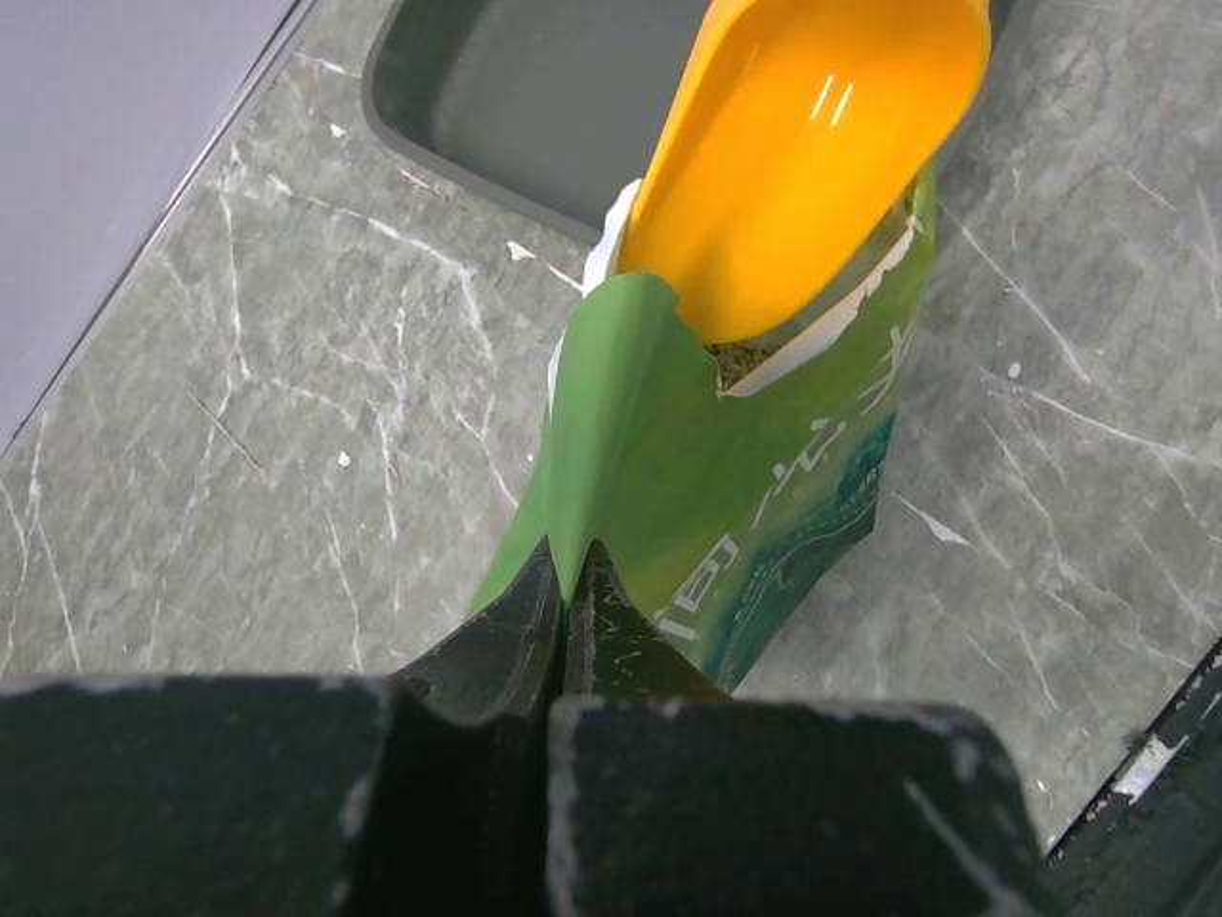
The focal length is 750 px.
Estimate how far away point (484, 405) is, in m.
0.47
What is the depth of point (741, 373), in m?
0.17
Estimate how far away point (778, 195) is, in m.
0.17
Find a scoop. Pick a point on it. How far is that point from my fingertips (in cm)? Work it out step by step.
Where the fingertips would meet: pixel (578, 552), depth ≈ 14.9 cm
Scoop: pixel (812, 106), depth ≈ 15.9 cm
Ahead = object depth − fingertip depth = 15.9 − 14.9 = 1.0 cm
Right of the fingertips ≈ 5.0 cm
Down from the fingertips ≈ -9.4 cm
Straight-line distance = √(ahead² + right² + down²) = √(1.0² + 5.0² + (-9.4)²) = 10.7 cm
